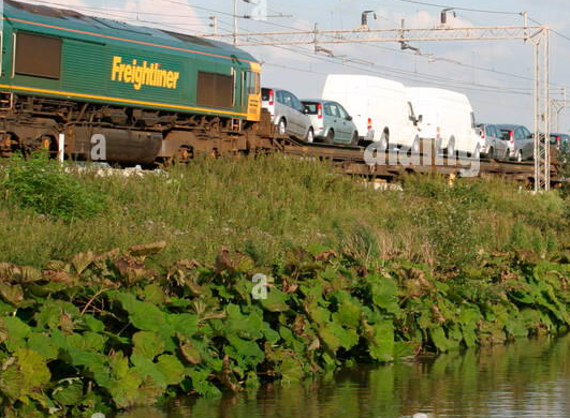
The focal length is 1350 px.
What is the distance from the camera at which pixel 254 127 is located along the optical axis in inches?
1822

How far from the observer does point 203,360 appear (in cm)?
1842

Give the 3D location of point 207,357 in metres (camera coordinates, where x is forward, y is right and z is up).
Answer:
(18.54, -1.04, -2.02)

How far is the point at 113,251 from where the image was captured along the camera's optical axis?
18965 mm

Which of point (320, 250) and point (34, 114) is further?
point (34, 114)

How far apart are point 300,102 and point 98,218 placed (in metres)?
27.6

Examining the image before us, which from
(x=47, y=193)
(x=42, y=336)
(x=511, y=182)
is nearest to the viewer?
(x=42, y=336)

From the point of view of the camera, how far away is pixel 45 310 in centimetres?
1670

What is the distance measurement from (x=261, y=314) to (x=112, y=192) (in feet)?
28.2

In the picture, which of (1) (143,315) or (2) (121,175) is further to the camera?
(2) (121,175)

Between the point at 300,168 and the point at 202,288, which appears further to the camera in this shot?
the point at 300,168

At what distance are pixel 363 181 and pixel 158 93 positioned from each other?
7687mm

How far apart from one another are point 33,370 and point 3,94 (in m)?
20.3

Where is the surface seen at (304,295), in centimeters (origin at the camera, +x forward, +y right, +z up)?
(2076, 30, -132)

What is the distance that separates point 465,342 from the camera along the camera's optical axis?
2410 cm

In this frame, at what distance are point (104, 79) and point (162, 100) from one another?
3.03m

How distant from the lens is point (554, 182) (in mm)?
62722

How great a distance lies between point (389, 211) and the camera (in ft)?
103

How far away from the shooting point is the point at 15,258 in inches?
733

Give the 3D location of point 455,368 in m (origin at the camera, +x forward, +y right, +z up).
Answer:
(21.88, 2.78, -2.60)

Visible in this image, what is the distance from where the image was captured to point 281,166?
1376 inches

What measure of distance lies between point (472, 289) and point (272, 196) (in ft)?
23.0

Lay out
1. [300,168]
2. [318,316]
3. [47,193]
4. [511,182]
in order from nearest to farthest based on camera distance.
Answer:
[318,316]
[47,193]
[300,168]
[511,182]
